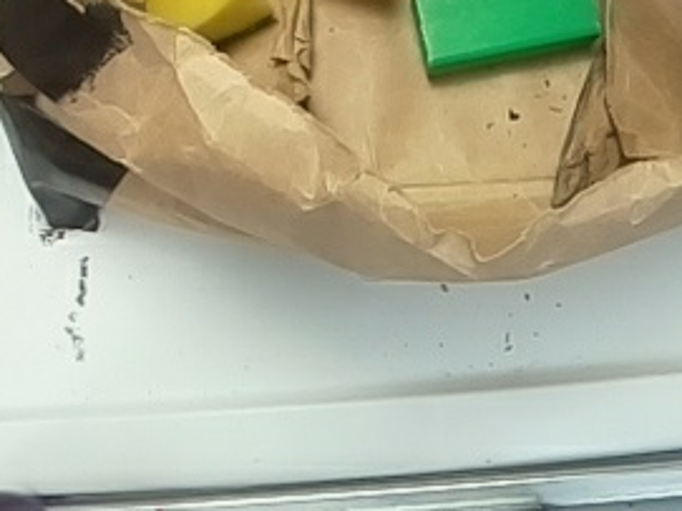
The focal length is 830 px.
Prompt: If I'm looking through this camera, how far away is the bag at <212, 144>? I need it in millimetres. Reply in plain English.
Response: The bag at <212, 144> is at a depth of 179 millimeters.

Prompt: If I'm looking through this camera, how far away is the white lid at <413, 358>? I need it in millimetres. Reply in plain English.
Response: The white lid at <413, 358> is at a depth of 289 millimeters.

Prompt: If I'm looking through this camera, how far away is the surface at <142, 235>? I need it in millimetres. Reply in plain English.
Response: The surface at <142, 235> is at a depth of 297 millimeters.

Prompt: If I'm looking through this camera, how far away is the surface at <290, 232>? I need it in millimetres. Reply in plain English.
Response: The surface at <290, 232> is at a depth of 191 millimeters.

